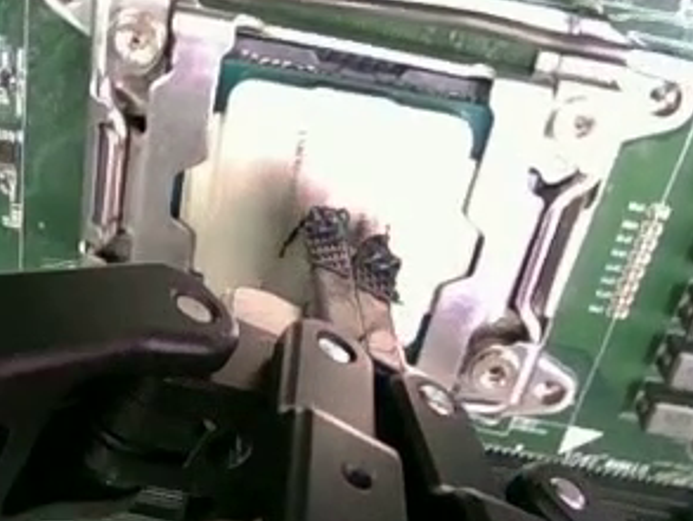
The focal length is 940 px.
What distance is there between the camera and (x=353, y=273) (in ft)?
0.500

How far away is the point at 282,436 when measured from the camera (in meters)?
0.095

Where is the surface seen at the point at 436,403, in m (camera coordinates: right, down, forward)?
(0.012, 0.019, 0.126)

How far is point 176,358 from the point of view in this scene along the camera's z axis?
10.4cm

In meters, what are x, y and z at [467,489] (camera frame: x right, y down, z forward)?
(0.013, 0.026, 0.105)

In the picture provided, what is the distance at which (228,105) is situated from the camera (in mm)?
147

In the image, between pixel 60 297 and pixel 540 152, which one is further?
pixel 540 152

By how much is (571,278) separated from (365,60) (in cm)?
5.3

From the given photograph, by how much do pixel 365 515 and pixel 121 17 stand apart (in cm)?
9.2

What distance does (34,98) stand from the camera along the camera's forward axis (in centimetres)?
15.6

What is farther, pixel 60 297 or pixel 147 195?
pixel 147 195

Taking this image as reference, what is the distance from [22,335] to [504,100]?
8.5 cm

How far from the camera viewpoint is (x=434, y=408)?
0.407ft

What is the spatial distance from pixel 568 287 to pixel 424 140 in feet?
0.133

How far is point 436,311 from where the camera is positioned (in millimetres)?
163

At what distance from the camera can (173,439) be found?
4.21 inches

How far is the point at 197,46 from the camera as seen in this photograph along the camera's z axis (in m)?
0.144

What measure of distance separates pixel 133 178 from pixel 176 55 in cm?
2.2

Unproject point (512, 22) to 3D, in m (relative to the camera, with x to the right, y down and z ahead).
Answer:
(0.024, -0.035, 0.147)

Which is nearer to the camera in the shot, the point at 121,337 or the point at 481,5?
the point at 121,337
